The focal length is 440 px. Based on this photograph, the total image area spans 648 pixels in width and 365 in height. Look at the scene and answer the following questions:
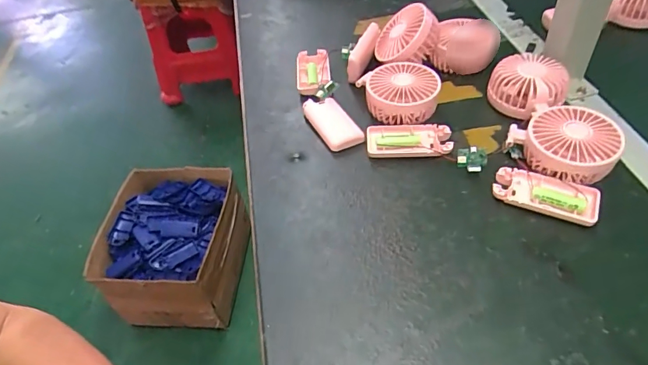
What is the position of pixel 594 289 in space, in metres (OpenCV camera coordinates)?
(0.233, 0.092, 0.378)

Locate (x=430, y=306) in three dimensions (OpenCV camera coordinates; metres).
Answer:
(0.090, 0.105, 0.371)

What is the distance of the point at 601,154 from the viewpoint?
43.6 cm

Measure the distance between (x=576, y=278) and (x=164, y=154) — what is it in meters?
1.658

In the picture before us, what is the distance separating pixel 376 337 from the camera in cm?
35.7

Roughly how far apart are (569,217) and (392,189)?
0.170 metres

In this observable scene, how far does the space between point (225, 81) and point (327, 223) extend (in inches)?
54.58

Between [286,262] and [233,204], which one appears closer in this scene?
[286,262]

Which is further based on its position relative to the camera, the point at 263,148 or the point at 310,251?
the point at 263,148

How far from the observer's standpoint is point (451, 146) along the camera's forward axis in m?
0.492

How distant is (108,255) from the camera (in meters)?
1.069

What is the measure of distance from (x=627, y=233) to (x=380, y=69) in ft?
1.056

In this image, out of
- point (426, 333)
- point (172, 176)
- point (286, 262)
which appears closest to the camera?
point (426, 333)

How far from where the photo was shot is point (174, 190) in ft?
3.839

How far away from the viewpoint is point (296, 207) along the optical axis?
1.496ft

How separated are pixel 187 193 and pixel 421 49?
2.593 feet

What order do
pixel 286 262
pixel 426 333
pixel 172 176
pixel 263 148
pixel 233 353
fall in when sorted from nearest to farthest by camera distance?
1. pixel 426 333
2. pixel 286 262
3. pixel 263 148
4. pixel 233 353
5. pixel 172 176

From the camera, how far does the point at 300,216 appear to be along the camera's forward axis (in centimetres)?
45.0

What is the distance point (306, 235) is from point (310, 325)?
9.3cm

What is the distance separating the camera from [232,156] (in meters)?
1.500

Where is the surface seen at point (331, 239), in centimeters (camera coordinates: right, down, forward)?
(0.7, 5.5, 42.7)

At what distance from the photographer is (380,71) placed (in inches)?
21.79

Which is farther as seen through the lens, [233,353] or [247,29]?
[233,353]
